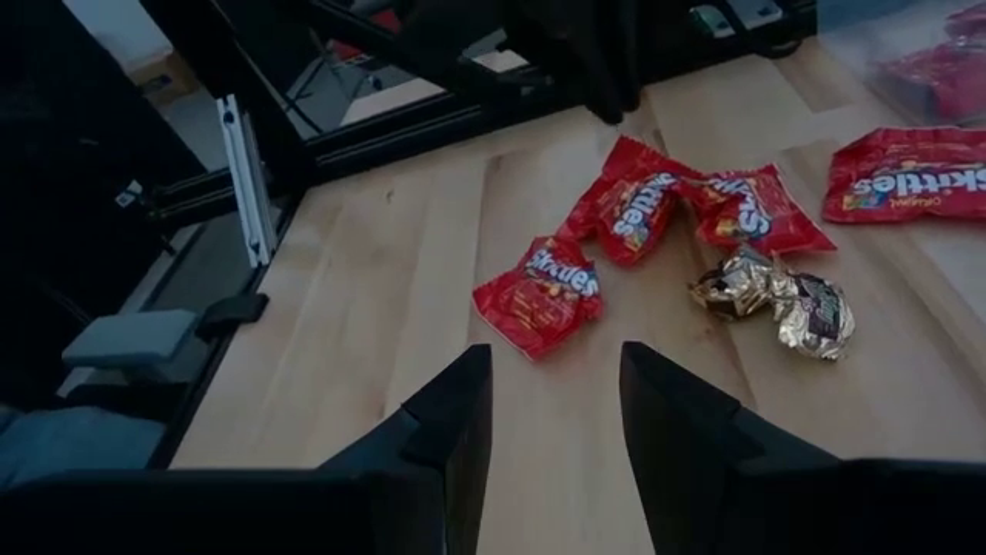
[INFO] required jaw opening for the packets: 2.5 in
